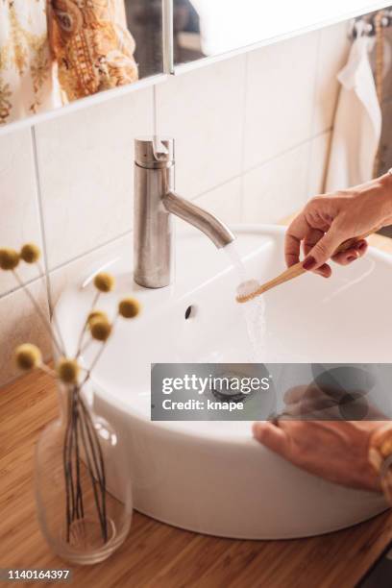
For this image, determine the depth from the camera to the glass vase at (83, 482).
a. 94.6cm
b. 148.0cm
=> a
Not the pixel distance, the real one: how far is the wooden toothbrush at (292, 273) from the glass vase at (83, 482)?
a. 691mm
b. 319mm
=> b
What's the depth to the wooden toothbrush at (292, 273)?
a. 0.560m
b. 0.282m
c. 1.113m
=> c
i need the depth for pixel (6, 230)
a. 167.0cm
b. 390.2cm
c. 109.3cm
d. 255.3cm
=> c
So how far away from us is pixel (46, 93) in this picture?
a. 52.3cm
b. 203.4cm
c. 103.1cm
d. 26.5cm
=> c
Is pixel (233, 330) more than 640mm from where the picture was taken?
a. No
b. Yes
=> b
